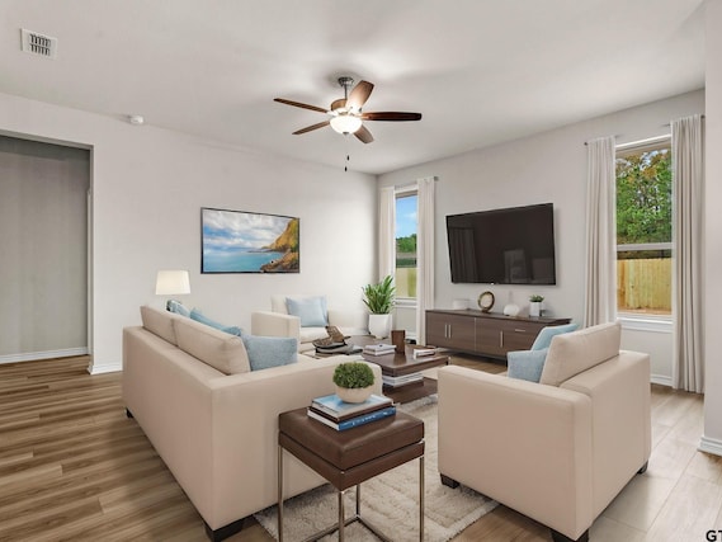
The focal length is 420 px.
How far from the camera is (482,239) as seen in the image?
221 inches

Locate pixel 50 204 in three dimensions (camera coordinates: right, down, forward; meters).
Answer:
(-3.92, -0.83, 5.27)

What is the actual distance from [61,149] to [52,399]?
336cm

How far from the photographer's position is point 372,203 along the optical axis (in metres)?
7.22

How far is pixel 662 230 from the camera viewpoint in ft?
13.8

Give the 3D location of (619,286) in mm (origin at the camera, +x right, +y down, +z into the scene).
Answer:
(2796, 164, 4491)

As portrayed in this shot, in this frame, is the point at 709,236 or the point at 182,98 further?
the point at 182,98

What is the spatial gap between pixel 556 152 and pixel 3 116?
584cm

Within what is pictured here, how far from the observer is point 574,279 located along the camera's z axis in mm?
4794

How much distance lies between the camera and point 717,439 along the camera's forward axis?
256cm

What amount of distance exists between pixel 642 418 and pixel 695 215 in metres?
2.60

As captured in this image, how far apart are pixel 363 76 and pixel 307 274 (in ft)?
10.9

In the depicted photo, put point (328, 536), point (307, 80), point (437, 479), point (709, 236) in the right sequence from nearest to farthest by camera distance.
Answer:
point (328, 536) → point (437, 479) → point (709, 236) → point (307, 80)

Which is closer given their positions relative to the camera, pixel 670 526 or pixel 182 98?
pixel 670 526

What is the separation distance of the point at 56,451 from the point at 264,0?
309cm

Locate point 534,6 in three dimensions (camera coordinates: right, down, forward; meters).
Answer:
(1.11, -1.69, 2.66)

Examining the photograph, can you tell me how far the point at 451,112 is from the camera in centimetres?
443

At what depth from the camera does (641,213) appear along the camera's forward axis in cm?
436

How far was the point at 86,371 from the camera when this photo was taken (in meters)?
4.56

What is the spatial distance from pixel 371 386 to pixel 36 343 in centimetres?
541

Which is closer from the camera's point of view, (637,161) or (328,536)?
(328,536)

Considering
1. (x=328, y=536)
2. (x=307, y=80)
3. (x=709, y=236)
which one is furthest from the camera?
(x=307, y=80)

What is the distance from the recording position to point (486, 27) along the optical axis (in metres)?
2.90
